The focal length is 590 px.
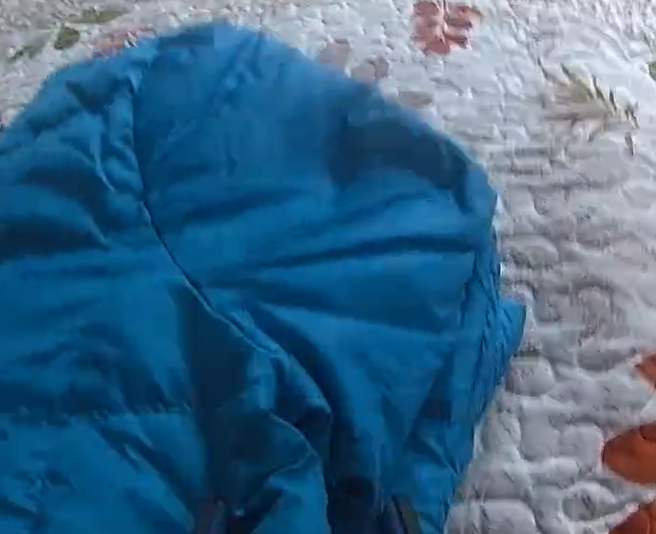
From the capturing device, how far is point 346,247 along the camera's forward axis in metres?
0.173

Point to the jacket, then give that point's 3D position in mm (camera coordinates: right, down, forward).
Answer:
(171,322), at (-43, 15, 156)

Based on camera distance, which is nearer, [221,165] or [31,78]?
[221,165]

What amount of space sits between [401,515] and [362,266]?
0.082 meters

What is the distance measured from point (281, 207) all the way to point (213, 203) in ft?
0.072

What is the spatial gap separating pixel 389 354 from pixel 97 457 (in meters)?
0.082

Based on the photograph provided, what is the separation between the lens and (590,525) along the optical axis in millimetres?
193

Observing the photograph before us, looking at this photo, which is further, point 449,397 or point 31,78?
point 31,78

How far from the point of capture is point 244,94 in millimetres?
209

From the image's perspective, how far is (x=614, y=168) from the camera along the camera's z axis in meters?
0.302

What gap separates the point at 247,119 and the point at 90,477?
0.429 feet

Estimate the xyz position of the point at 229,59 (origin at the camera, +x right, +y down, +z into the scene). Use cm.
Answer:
(-3.8, -8.4, 22.1)

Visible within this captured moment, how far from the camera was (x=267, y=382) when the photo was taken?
0.140 metres

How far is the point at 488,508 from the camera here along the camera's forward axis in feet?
0.664

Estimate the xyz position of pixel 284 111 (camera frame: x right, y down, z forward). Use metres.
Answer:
(-0.015, -0.056, 0.206)

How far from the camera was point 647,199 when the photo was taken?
292 millimetres

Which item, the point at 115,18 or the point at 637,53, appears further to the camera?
the point at 115,18

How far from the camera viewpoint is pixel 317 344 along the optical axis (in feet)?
0.493
